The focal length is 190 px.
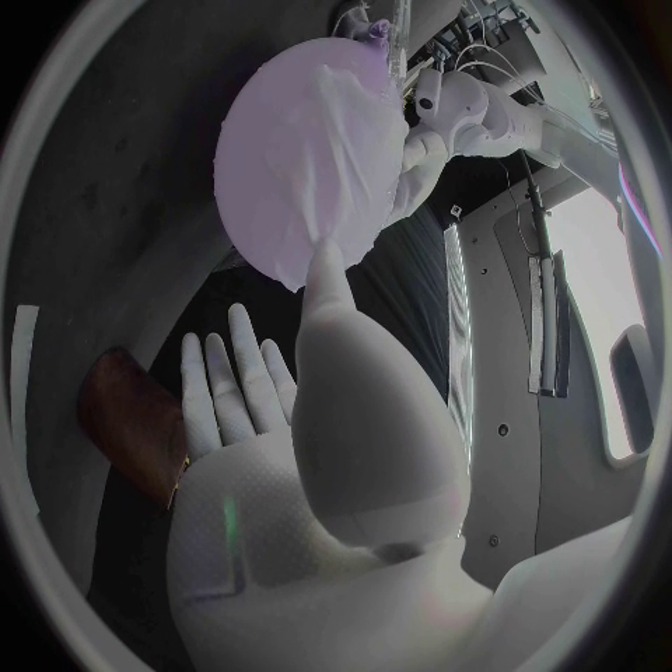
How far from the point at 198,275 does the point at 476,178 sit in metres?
3.148

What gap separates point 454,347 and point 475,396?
44.8cm

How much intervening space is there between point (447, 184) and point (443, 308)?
65.14 inches

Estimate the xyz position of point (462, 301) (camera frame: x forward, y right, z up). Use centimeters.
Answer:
(171.1, 139.5, 28.8)

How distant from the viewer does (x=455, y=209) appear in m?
2.218

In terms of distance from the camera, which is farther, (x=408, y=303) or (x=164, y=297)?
(x=408, y=303)

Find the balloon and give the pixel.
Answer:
[268, 156]

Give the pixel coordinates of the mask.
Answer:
(357,156)

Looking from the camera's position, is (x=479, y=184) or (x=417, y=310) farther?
(x=479, y=184)

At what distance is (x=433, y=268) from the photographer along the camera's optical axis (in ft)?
5.824

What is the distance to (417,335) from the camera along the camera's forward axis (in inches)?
49.65

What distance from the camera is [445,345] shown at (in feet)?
5.086

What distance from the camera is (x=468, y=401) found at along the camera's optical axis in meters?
1.227

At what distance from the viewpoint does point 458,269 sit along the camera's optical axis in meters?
1.944

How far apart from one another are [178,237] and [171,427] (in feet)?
0.483

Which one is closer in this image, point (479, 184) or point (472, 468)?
point (472, 468)

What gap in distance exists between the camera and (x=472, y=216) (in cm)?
206.2

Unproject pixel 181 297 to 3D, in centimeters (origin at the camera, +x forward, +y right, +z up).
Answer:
(21.7, -21.3, 4.3)

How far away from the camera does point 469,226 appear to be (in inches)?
80.75
